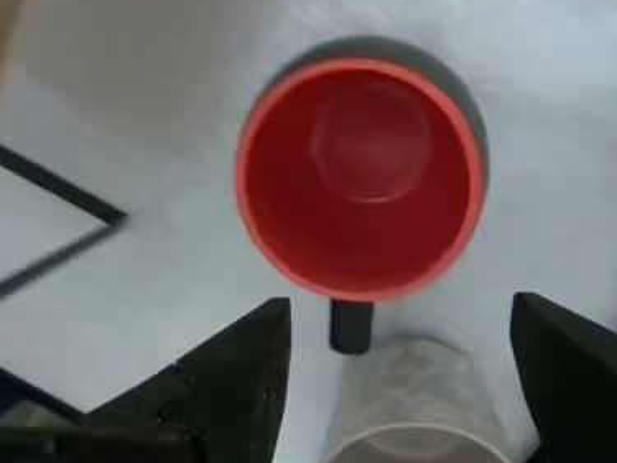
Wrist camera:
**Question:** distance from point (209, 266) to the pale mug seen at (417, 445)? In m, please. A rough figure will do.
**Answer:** Looks like 0.16 m.

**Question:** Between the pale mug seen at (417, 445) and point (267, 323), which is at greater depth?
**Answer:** That would be the pale mug seen at (417, 445).

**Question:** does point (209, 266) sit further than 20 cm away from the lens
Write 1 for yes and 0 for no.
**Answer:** 1

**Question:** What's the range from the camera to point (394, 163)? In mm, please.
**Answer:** About 274 mm.

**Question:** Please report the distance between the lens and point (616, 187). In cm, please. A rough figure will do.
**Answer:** Depth: 27 cm.

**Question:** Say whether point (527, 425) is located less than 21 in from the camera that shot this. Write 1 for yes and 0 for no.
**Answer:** 1

